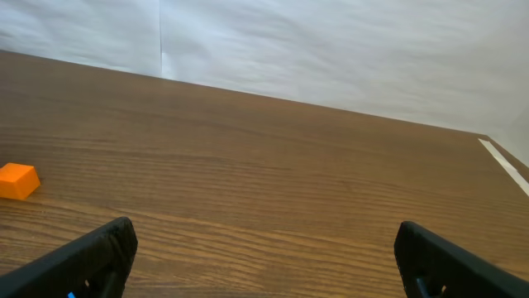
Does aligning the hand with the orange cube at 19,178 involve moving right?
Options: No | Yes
No
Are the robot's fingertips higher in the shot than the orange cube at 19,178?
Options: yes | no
no
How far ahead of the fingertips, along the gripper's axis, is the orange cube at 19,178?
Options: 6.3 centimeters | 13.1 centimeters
13.1 centimeters
